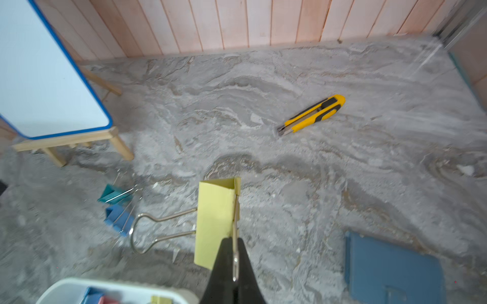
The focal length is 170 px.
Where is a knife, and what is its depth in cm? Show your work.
Pixel: (313, 114)
Edge pixels: (277, 134), (345, 98)
Apparent span = √((345 − 277)² + (134 − 98)²) = 77 px
Actual span ≈ 15.6 cm
Depth = focal length × actual span / apparent span = 170 × 15.6 / 77 = 34.4 cm
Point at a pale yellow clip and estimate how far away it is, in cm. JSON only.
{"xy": [215, 224], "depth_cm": 10.7}
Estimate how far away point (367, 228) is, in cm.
27.0
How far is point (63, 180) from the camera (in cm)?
40.7
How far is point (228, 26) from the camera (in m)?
0.469
